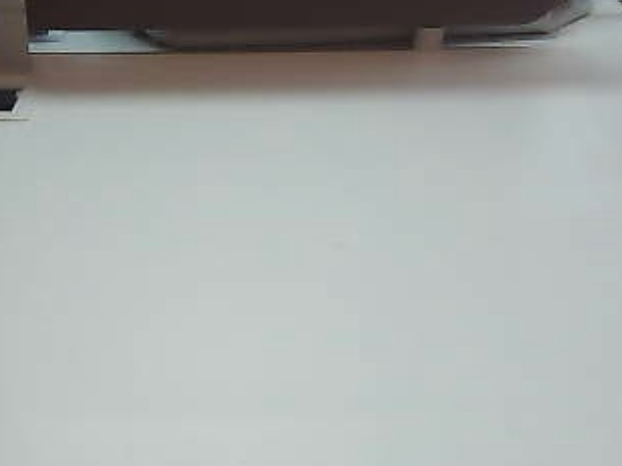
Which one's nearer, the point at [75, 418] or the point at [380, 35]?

Checking the point at [75, 418] against the point at [380, 35], the one with less depth is the point at [75, 418].

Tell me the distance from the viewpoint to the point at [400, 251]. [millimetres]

The point at [400, 251] is at a depth of 476 millimeters.

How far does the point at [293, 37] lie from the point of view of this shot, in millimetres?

By my estimate, the point at [293, 37] is 775 millimeters from the camera.

